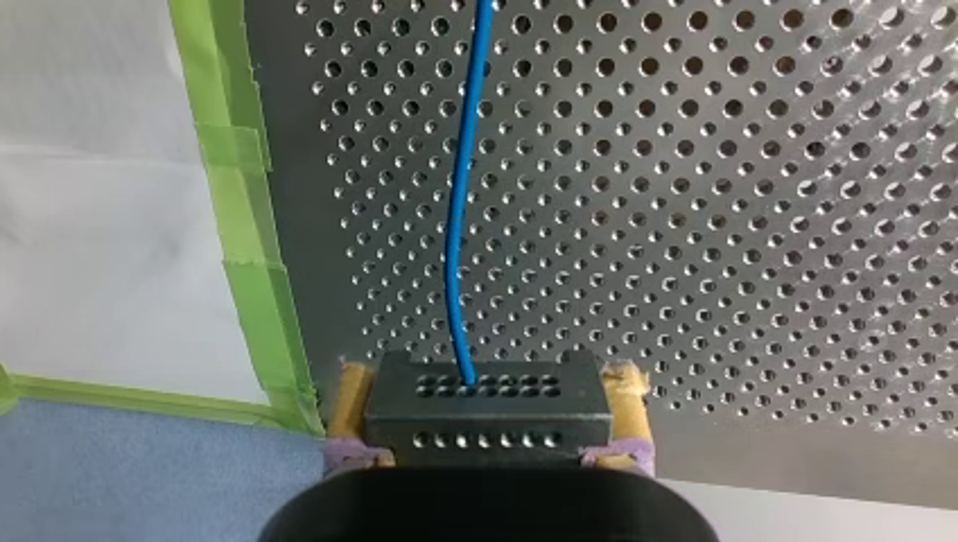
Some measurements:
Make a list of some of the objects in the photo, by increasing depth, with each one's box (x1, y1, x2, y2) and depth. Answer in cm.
- perforated metal plate: [246, 0, 958, 508]; 34.8 cm
- green tape: [169, 0, 323, 434]; 35.6 cm
- white paper sheet: [0, 0, 267, 404]; 47.0 cm
- green tape: [11, 375, 303, 431]; 56.4 cm
- green tape: [0, 366, 18, 416]; 57.0 cm

